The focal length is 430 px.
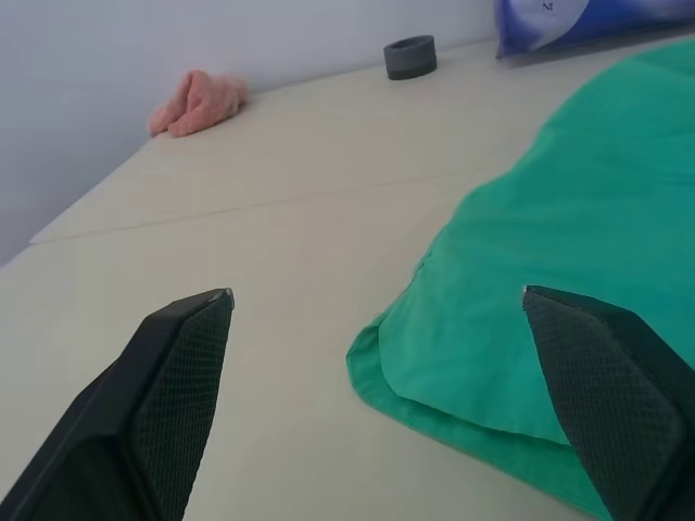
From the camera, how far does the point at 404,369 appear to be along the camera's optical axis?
0.531ft

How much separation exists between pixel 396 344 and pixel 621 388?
10.9cm

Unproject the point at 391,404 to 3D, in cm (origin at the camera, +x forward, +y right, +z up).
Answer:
(15.6, 1.6, -5.3)

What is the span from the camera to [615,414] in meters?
0.068

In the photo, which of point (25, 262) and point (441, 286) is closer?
point (441, 286)

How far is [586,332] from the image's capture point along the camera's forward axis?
0.248 ft

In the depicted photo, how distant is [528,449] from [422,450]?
32 millimetres

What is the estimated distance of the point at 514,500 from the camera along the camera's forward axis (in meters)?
0.117

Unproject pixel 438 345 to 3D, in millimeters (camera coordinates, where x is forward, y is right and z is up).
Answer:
(162, 34, -32)

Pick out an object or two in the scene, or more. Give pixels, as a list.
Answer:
- shorts (478, 315)

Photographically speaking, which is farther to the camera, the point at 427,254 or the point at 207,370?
the point at 427,254

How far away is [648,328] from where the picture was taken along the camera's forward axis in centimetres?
7.1

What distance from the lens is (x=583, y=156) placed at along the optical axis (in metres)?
0.226

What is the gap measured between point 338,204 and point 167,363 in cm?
23.9

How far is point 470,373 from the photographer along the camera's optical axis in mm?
150

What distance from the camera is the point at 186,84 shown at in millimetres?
562

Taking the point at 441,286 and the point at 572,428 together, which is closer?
the point at 572,428
